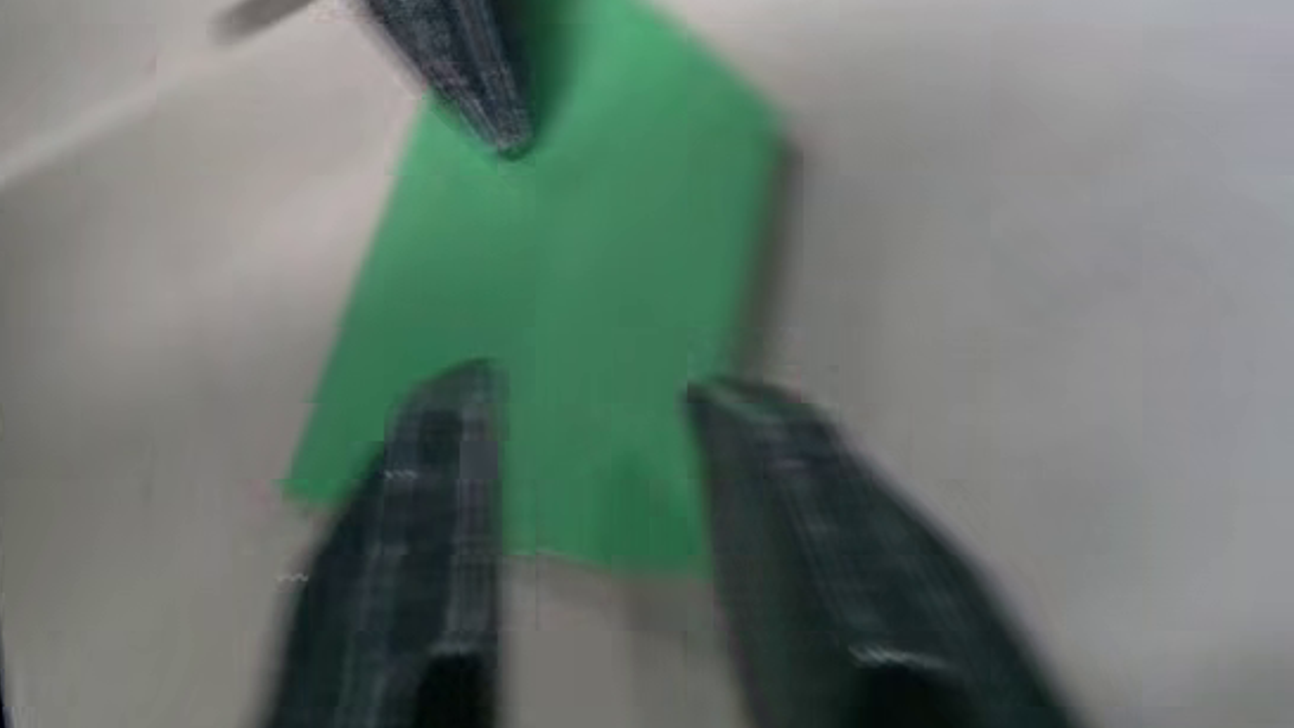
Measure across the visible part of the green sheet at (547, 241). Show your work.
Physical span ≈ 6.1 cm
Edges: (394, 190), (742, 307)
Span in the image = √((742 - 394)² + (307 - 190)²) = 367 px
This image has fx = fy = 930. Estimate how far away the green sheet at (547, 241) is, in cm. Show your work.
Depth = focal length · physical span / span in the image = 930 · 6.1 / 367 = 15.5 cm
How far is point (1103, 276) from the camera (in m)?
0.13
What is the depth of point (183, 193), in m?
0.18
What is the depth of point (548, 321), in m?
0.14
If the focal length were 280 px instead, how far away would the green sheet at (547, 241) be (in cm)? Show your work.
Depth = focal length · physical span / span in the image = 280 · 6.1 / 367 = 4.7 cm
